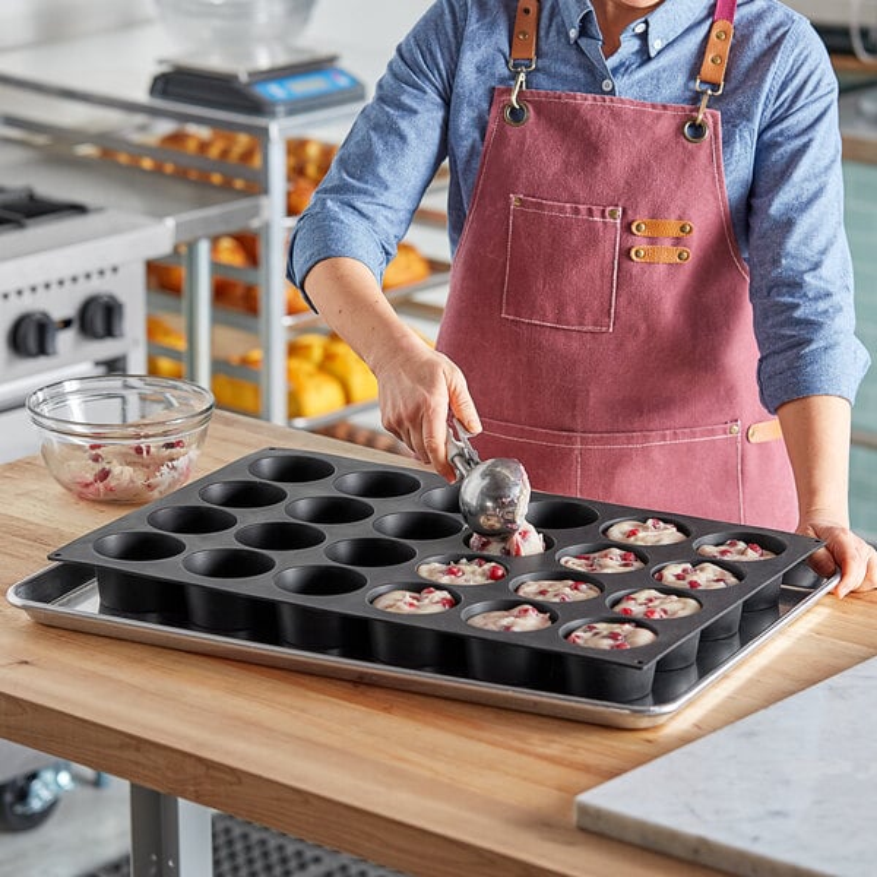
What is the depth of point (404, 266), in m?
5.764
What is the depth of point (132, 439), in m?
2.919
